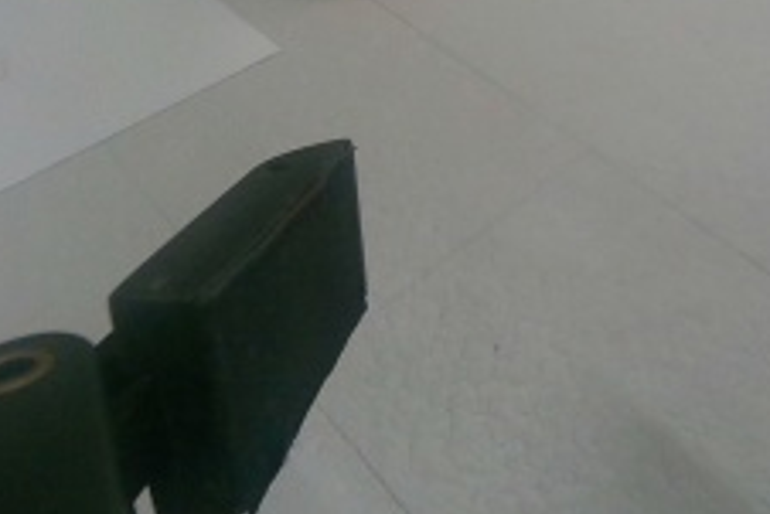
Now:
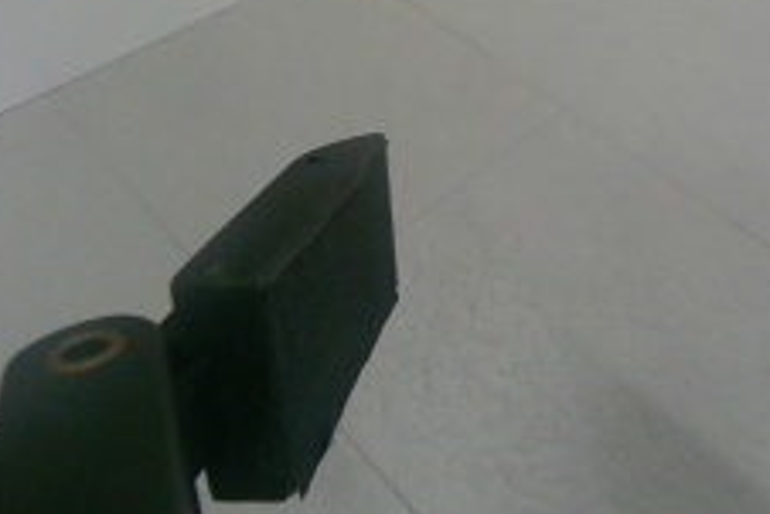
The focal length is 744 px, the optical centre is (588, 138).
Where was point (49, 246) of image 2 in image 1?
[103, 288]
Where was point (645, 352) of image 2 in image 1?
[664, 392]
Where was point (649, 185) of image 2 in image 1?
[670, 225]
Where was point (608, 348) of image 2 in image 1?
[627, 388]
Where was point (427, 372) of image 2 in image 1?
[452, 411]
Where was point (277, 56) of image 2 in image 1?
[315, 102]
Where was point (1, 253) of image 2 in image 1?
[61, 294]
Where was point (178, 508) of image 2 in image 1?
on the gripper
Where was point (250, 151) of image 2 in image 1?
hidden
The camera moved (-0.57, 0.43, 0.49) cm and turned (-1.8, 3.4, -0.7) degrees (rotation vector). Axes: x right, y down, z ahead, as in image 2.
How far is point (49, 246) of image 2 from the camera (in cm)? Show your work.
In image 1: (103, 288)
Lens distortion: small
Without the rotation = (103, 288) rotated by (1.8, -3.4, 0.7) degrees = (39, 263)
Shift in y = 263 − 246 = 17 px
Pixels from centre = 263 − 138 = 125 px
Depth = (focal length × move down − pixels from centre × move ahead) / shift = (744 × 0.43 − 125 × 0.49) / 17 = (319.92 − 61.25) / 17 = 258.67 / 17 = 15.2 cm
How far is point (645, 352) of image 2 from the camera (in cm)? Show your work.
In image 1: (664, 392)
Lens distortion: small
Without the rotation = (664, 392) rotated by (1.8, -3.4, 0.7) degrees = (616, 366)
Shift in x = 616 − 645 = -29 px
Pixels from centre = 616 − 588 = 28 px
Depth = (focal length × move right − pixels from centre × move ahead) / shift = (744 × (-0.57) − 28 × 0.49) / (-29) = (-424.08 − 13.72) / (-29) = -437.8 / (-29) = 15.1 cm
